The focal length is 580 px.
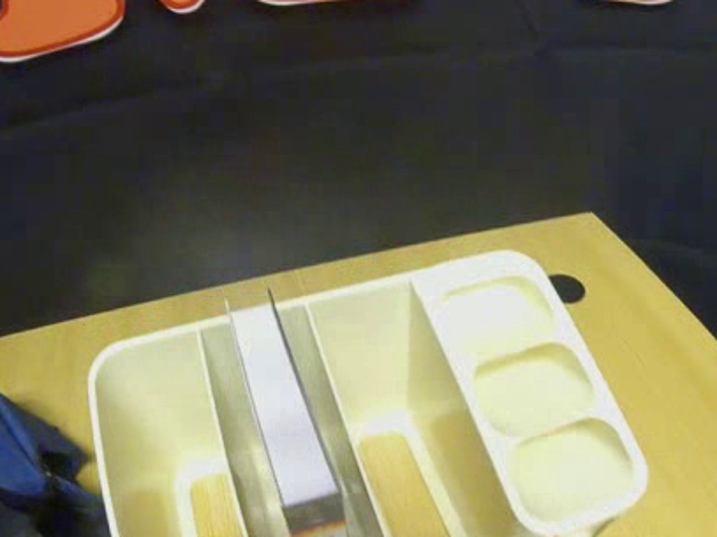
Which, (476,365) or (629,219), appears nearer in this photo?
(476,365)

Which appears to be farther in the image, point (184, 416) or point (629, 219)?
point (629, 219)

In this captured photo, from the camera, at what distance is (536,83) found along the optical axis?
0.497 m

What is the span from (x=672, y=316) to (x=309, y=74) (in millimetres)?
520

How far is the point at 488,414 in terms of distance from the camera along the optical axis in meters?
0.347

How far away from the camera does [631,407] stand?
51.8cm

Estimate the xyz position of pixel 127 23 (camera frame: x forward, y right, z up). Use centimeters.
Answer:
(35.2, -16.6, 20.6)

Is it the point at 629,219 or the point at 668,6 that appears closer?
the point at 668,6

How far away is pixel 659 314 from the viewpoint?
62.0 cm

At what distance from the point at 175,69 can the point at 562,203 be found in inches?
18.66

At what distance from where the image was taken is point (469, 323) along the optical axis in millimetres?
387

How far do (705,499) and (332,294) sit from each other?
417 mm

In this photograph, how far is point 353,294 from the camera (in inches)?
16.34

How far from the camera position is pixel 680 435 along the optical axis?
0.486 metres

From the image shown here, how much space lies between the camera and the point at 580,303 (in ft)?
2.074

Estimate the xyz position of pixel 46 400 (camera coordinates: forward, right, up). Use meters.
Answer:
(0.513, -0.328, -0.148)

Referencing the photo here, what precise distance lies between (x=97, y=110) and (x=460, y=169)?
35.2 centimetres

